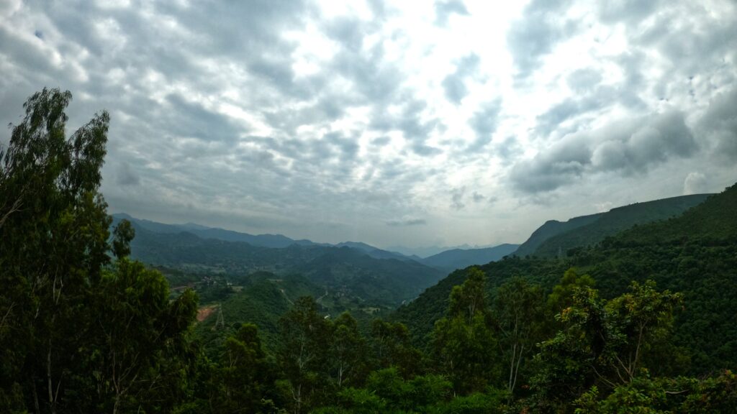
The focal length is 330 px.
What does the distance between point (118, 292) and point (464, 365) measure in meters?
26.0

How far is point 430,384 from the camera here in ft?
51.2

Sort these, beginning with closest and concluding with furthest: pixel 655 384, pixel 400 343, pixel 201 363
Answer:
pixel 655 384 → pixel 201 363 → pixel 400 343

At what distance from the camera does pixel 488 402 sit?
14828mm

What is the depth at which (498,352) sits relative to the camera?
1286 inches

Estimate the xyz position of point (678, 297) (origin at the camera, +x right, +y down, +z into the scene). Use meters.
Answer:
(9.87, 2.90, 10.50)

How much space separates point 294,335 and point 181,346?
1612 centimetres

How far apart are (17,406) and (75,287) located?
197 inches

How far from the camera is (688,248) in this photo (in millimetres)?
62281

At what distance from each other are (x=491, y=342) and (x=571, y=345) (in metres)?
17.8

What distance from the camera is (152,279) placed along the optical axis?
1445 centimetres

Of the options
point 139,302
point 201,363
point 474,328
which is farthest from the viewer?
point 474,328

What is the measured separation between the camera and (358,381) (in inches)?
1268

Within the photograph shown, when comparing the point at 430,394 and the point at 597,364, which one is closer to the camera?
the point at 597,364

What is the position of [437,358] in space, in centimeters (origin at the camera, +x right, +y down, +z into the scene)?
(732, 1597, 3475)

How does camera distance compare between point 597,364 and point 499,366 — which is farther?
point 499,366

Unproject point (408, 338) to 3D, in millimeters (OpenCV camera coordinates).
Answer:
(4409, 14497, 36375)

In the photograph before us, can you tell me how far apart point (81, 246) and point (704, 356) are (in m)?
55.9

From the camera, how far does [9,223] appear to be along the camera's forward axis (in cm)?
1280

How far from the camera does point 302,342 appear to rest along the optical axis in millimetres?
29641

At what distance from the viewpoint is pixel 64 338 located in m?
14.2

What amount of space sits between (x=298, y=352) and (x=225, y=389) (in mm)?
7885
